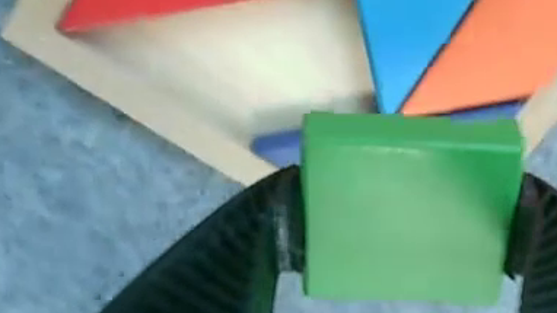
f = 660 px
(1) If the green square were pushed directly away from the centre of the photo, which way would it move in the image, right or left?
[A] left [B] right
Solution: B
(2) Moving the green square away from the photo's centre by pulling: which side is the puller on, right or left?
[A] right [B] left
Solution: A
